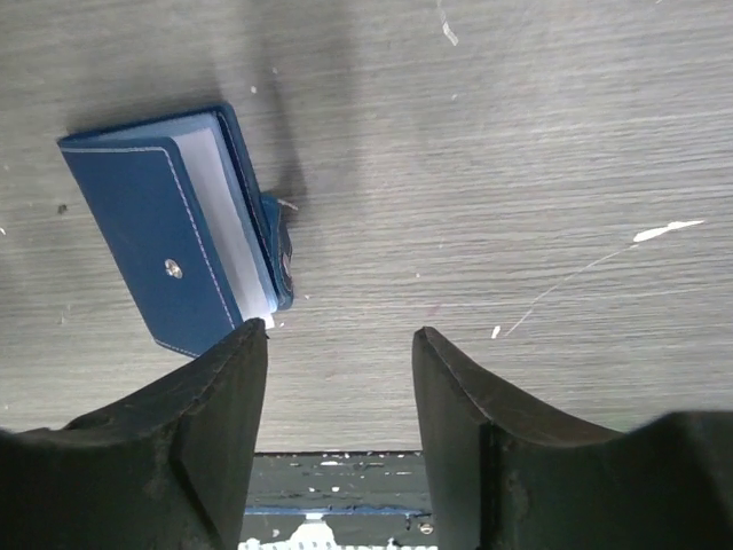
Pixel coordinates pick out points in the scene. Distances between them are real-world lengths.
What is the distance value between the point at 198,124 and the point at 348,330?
0.417 feet

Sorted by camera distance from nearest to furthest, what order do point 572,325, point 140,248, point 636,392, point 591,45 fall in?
point 591,45 → point 140,248 → point 572,325 → point 636,392

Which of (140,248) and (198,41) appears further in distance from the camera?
(140,248)

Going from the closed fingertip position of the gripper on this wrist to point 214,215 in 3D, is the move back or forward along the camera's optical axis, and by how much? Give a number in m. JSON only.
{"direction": "forward", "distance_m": 0.046}

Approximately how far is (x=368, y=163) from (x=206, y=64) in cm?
7.5

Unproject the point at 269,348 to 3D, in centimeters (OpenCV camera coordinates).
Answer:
(-5.4, 4.1, 27.2)

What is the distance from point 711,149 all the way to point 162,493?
231 millimetres

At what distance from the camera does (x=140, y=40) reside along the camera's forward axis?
0.612ft

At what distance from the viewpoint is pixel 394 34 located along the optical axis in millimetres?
183

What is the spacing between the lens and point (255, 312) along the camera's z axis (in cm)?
21.5

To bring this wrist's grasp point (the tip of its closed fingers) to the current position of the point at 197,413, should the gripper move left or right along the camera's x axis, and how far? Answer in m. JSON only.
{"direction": "left", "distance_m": 0.019}

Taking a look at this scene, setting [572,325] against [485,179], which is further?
[572,325]

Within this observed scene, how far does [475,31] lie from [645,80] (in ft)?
0.222

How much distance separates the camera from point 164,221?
192 mm

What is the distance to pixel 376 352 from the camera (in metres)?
0.271

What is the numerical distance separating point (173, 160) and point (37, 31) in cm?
8.0

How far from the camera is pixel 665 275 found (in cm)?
23.7

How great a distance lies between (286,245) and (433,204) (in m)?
0.069

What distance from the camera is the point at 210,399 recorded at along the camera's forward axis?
0.085 meters

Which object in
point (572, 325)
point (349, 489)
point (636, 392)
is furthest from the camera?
point (349, 489)

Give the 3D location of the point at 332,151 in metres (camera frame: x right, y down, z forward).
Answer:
(-0.014, -0.052, 0.209)

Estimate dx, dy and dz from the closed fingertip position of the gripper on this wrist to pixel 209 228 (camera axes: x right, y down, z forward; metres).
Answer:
(-0.054, -0.036, 0.045)

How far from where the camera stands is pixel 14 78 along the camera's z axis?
0.195 metres

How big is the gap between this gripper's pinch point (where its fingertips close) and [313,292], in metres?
0.103

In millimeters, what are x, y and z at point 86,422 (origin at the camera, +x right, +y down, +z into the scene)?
(-41, 22, 71)

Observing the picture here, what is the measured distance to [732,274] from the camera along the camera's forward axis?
0.773 feet

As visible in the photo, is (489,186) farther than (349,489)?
No
